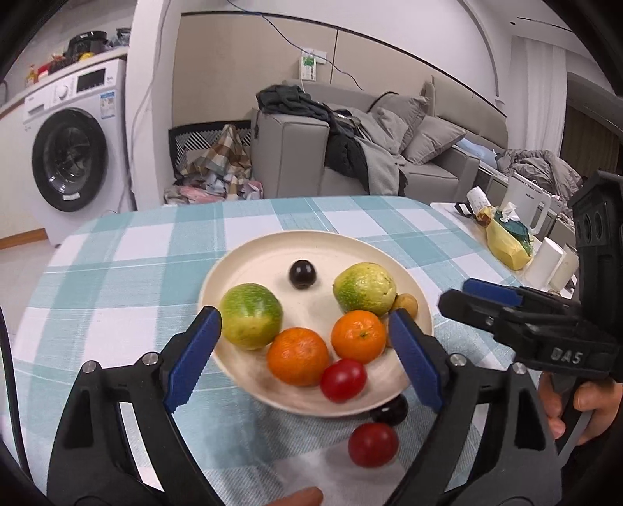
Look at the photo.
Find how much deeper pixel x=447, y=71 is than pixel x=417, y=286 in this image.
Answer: About 1312 millimeters.
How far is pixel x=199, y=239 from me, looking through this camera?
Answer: About 276 millimeters.
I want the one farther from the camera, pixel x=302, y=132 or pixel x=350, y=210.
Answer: Pixel x=302, y=132.
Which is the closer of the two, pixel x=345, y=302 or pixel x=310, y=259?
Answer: Pixel x=345, y=302.
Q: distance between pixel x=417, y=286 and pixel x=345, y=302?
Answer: About 81 millimeters.
